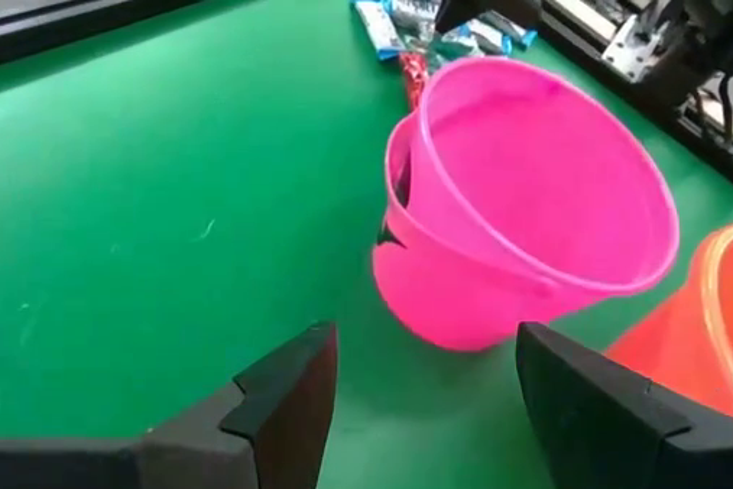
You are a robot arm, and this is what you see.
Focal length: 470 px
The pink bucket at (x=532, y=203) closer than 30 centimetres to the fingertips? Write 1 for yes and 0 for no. 1
